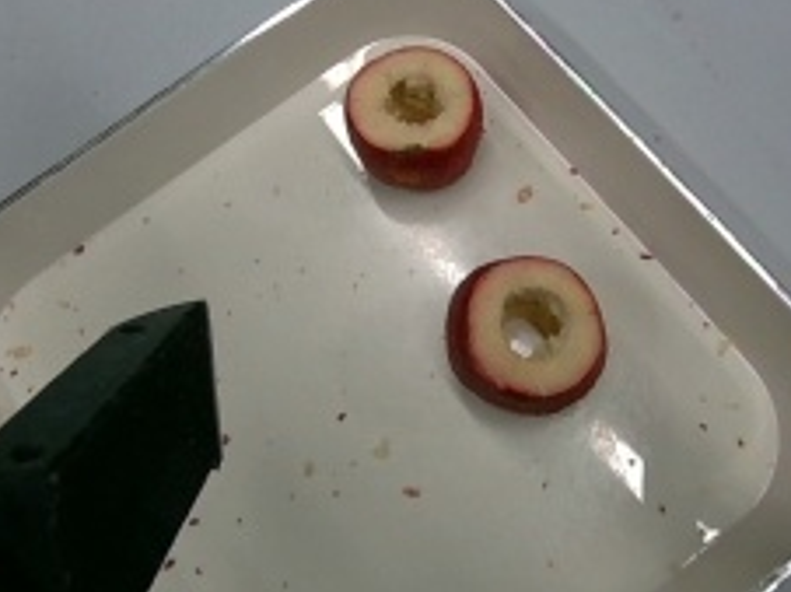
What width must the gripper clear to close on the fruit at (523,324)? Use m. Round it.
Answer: 0.03 m.
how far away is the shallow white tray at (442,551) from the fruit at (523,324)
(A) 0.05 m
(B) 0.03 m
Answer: A
